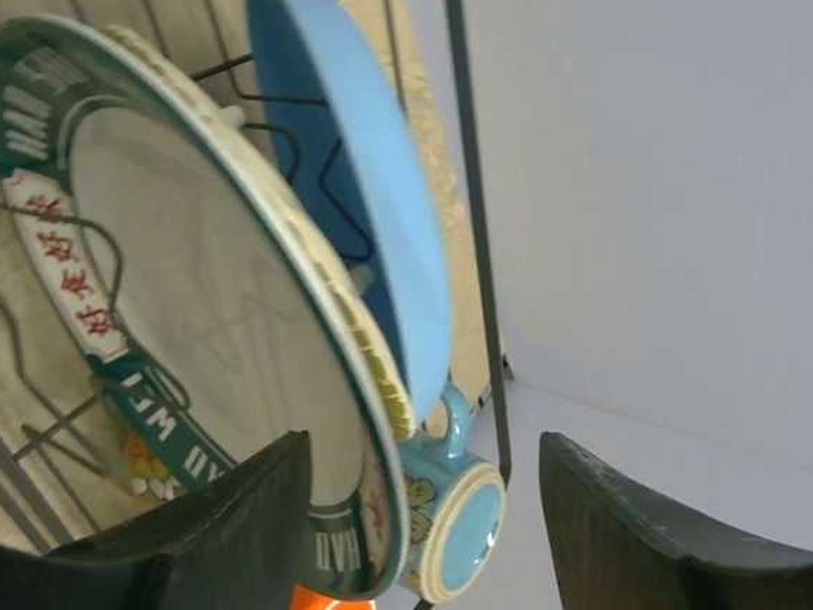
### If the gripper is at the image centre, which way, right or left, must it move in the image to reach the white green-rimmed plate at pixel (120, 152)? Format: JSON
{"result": "left"}

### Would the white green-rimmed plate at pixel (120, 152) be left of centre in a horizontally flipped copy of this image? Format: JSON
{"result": "no"}

